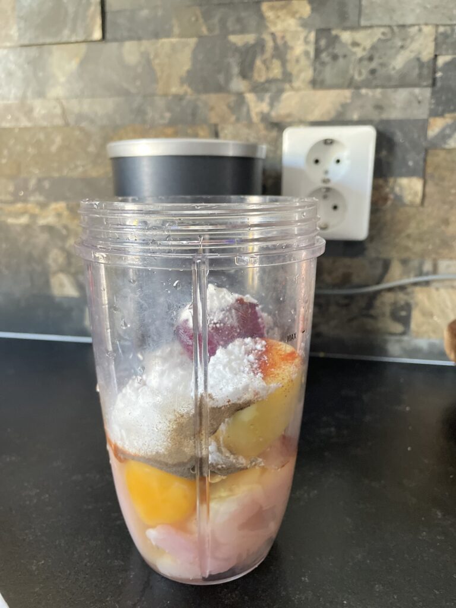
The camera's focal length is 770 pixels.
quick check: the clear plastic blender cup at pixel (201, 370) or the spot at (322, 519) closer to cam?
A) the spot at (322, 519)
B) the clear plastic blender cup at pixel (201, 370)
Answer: B)
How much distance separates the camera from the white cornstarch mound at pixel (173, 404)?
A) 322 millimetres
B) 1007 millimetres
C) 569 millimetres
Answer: A)
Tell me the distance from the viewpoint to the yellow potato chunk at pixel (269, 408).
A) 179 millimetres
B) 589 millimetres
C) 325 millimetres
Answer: C)
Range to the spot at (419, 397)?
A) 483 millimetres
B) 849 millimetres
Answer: A)
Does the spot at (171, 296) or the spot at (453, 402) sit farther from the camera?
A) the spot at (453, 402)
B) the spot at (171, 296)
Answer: A)
